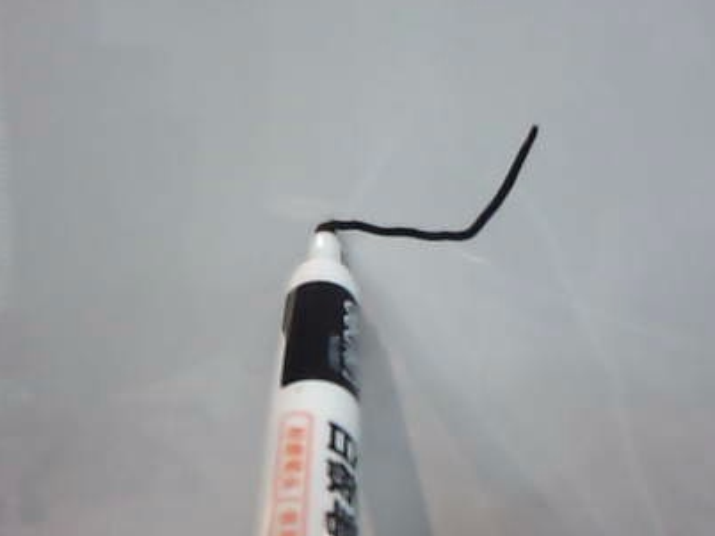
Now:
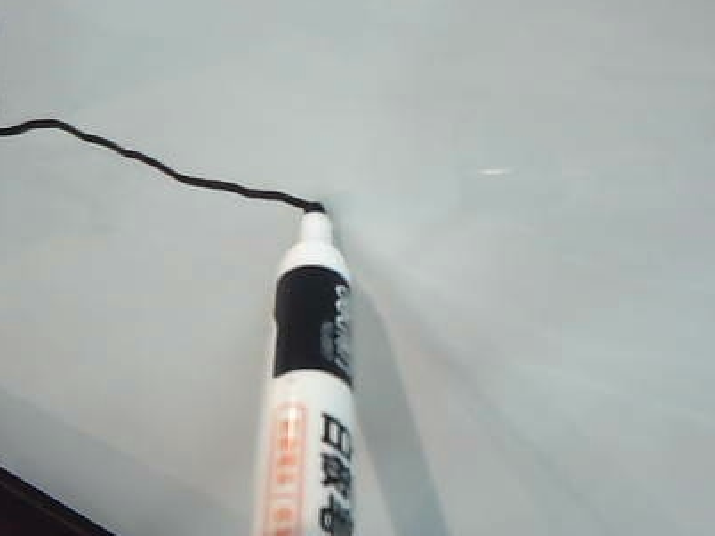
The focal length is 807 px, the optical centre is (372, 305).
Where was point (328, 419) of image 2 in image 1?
moved
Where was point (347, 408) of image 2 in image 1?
moved
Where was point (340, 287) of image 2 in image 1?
moved
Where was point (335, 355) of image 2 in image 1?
moved
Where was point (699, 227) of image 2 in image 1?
out of view
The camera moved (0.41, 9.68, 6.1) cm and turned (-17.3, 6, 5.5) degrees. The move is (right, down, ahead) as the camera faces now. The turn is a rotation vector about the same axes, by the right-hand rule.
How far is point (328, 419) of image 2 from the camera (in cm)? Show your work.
In image 1: it moved, so can't triangulate
Depth ≈ 12.0 cm
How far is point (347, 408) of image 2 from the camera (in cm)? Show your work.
In image 1: it moved, so can't triangulate
Depth ≈ 12.5 cm
